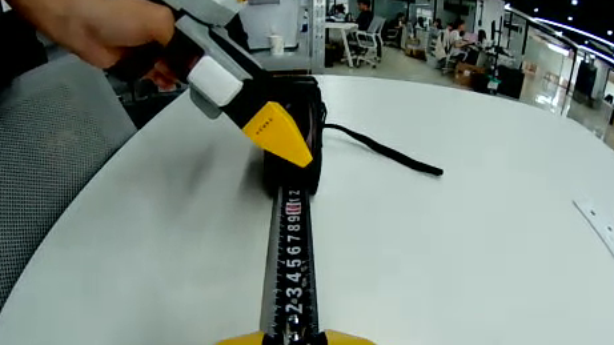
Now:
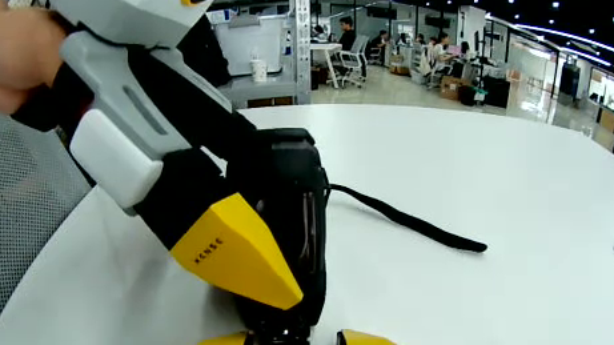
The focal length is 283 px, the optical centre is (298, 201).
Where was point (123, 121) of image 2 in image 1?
[219, 58]
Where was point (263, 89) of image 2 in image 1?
[280, 62]
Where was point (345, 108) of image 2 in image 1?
[357, 80]
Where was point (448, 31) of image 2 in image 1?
[465, 18]
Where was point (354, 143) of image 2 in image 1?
[354, 104]
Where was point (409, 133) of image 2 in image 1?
[402, 101]
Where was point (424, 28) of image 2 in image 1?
[442, 13]
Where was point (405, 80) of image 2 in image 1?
[420, 63]
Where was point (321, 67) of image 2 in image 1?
[337, 45]
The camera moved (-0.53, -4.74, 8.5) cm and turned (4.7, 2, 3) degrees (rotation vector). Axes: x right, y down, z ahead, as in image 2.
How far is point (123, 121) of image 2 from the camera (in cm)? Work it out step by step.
Match in image 1: (219, 58)
Lens distortion: too large to triangulate
Depth ≈ 6.9 cm
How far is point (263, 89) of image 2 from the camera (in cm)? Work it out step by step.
Match in image 1: (280, 62)
Lens distortion: too large to triangulate
Depth ≈ 90.6 cm
